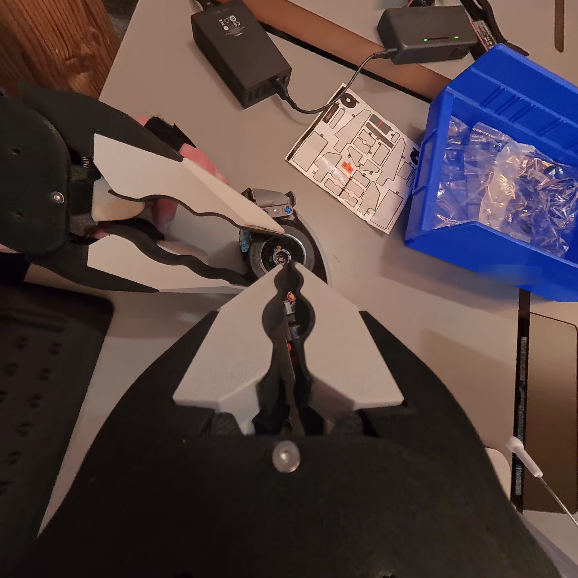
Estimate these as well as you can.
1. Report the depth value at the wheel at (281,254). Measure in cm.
15.3 centimetres
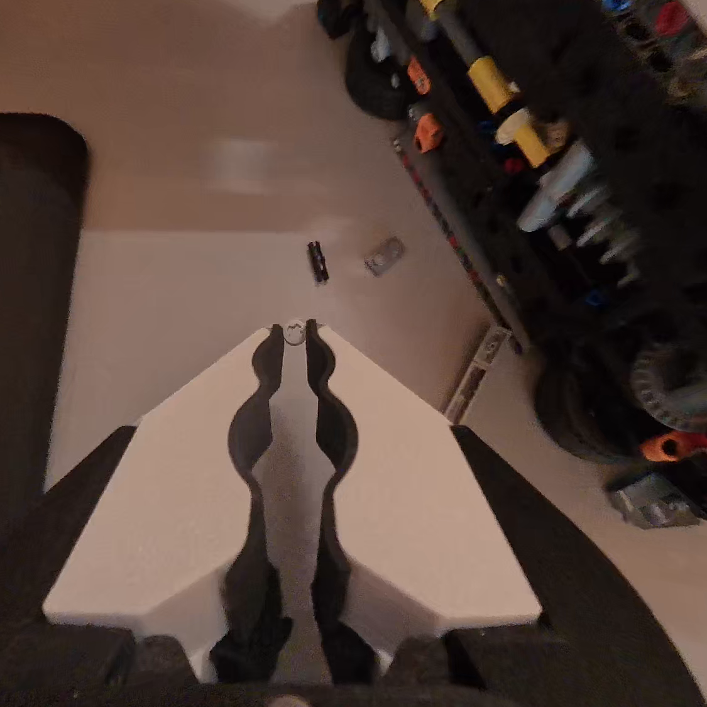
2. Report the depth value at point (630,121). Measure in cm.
11.9 centimetres
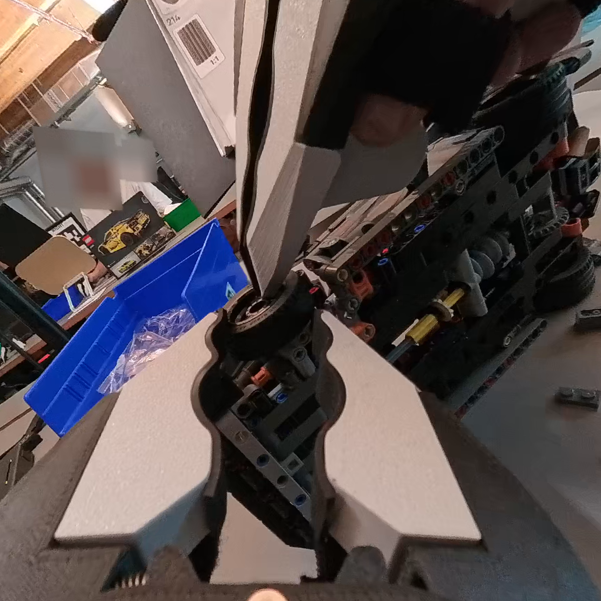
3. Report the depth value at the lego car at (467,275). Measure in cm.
19.7 centimetres
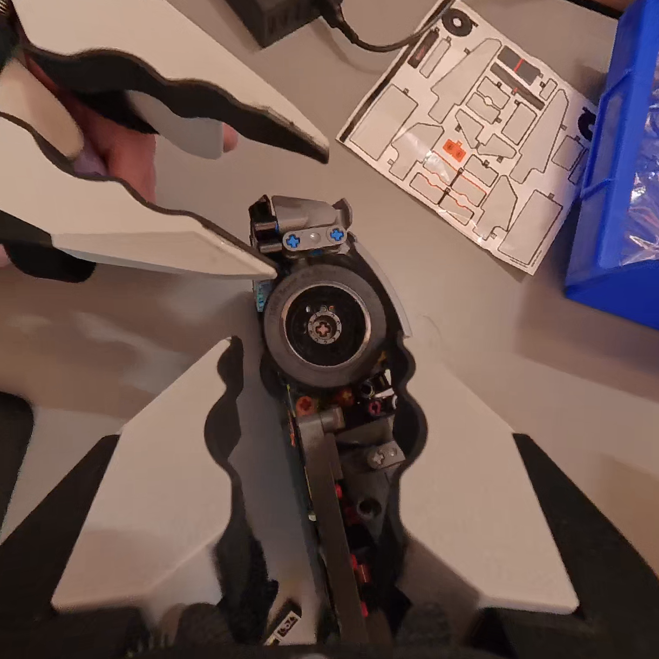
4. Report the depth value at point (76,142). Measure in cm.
17.0 centimetres
